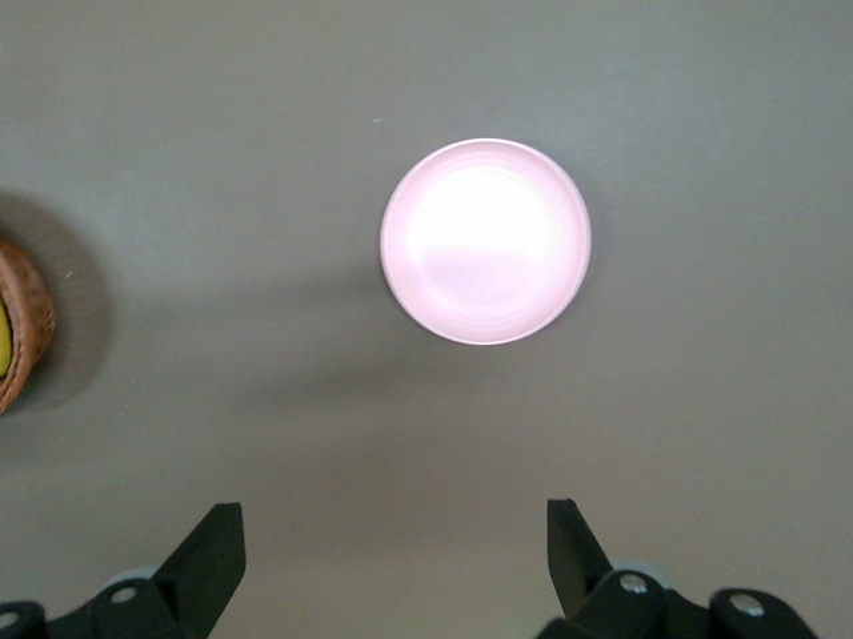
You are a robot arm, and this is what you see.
Which horizontal and vertical shift centers the end effector on the pink plate near (484, 240)?
1. left: 6.8 centimetres, up: 9.9 centimetres 2. right: 6.8 centimetres, up: 9.9 centimetres 3. left: 6.8 centimetres, down: 9.9 centimetres 4. right: 6.8 centimetres, down: 9.9 centimetres
2
how far forward must the claw go to be level with the pink plate near (484, 240)
1. 19.1 centimetres 2. 36.2 centimetres
2
